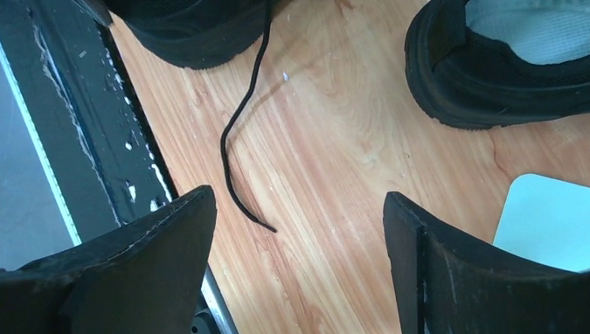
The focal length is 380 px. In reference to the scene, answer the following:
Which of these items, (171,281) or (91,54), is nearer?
(171,281)

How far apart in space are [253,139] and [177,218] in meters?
0.20

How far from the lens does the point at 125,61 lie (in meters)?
0.35

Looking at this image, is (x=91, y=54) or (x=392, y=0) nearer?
(x=392, y=0)

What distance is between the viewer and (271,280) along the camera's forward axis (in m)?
0.32

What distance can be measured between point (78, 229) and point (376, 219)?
0.974 ft

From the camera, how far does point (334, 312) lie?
300 mm

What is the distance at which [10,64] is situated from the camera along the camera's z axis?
401mm

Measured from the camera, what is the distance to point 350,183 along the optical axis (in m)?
0.29

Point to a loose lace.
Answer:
[226,163]

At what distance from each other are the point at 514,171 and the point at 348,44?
0.15 m

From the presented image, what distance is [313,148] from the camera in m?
0.30

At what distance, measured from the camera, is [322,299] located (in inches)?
11.93

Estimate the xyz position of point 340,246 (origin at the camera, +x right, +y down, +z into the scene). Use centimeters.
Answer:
(3.6, 6.2, 29.4)

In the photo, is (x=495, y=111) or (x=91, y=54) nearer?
(x=495, y=111)

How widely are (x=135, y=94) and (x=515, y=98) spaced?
31.7cm

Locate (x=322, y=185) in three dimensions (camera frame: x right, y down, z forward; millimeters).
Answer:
(22, 15, 296)

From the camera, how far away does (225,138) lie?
32.1cm
